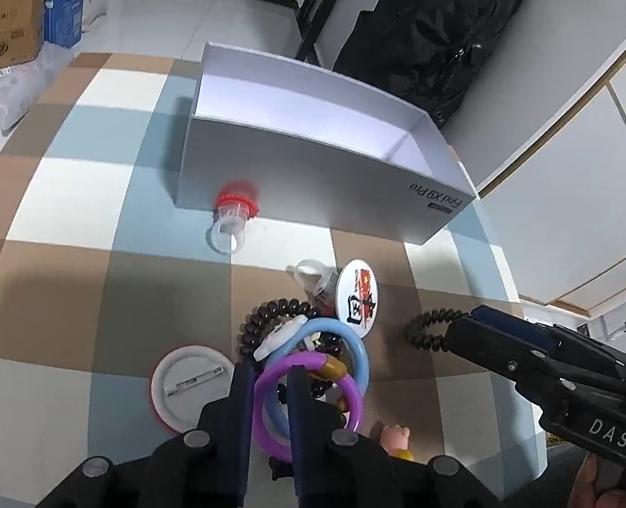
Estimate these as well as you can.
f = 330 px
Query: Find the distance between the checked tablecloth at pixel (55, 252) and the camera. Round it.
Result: The depth is 0.13 m.
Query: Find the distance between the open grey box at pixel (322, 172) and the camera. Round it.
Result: The depth is 0.17 m.
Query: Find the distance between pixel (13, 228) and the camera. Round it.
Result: The depth is 0.12 m.
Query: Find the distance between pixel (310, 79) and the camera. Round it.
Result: The depth is 0.21 m.
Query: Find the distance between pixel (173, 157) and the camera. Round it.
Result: The depth is 0.19 m.
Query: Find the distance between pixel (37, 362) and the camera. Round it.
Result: The depth is 0.10 m.
